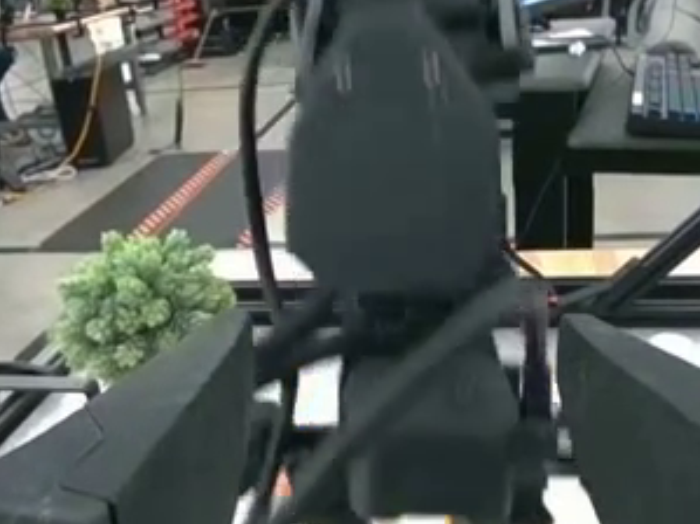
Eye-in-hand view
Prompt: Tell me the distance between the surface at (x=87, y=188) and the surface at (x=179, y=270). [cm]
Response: 374.7

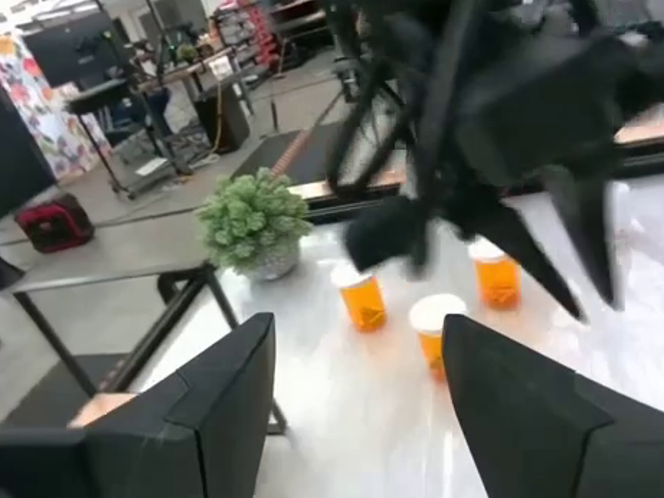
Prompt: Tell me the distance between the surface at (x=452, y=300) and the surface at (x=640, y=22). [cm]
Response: 79.3

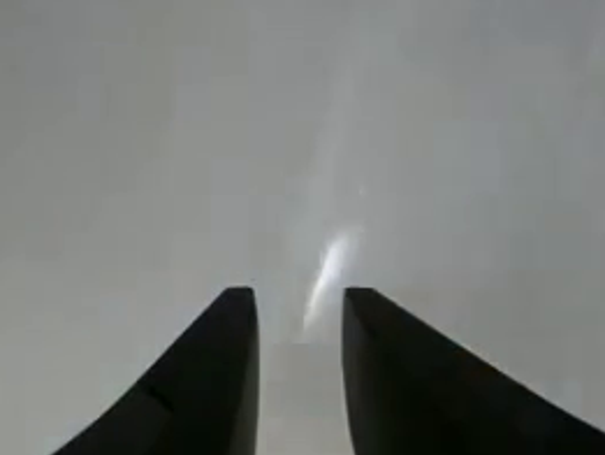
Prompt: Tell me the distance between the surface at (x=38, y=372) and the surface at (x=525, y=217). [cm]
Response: 17.3

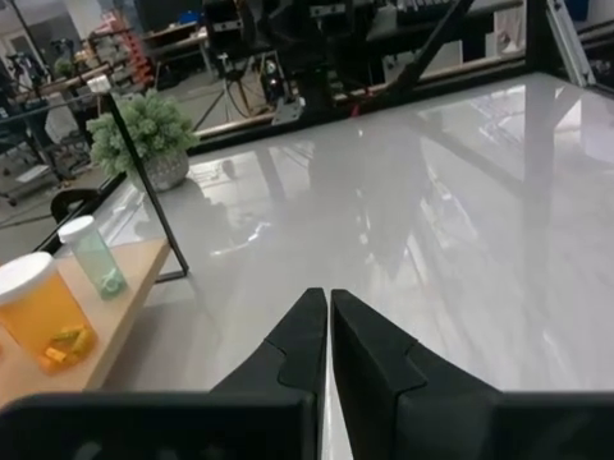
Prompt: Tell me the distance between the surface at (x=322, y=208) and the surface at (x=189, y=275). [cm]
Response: 14.4

